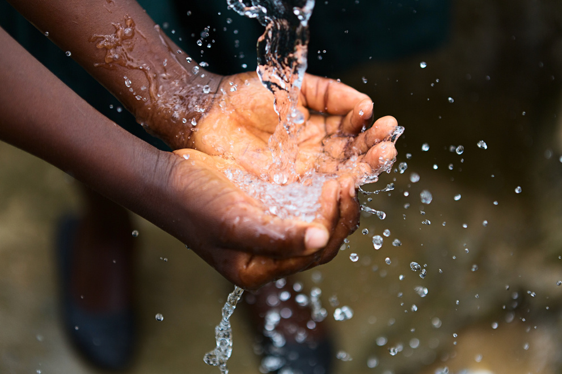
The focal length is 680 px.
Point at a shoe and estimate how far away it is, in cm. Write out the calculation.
Location: (92, 324)
Edges: (59, 223), (117, 369)
Apparent size = sqrt((117 - 59)**2 + (369 - 223)**2) = 157 px
Real size ~ 21.0 cm
Depth = focal length * real size / apparent size = 680 * 21.0 / 157 = 91.0 cm
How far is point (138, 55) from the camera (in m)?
0.684
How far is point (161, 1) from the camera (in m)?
0.736
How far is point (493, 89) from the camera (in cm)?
88.9
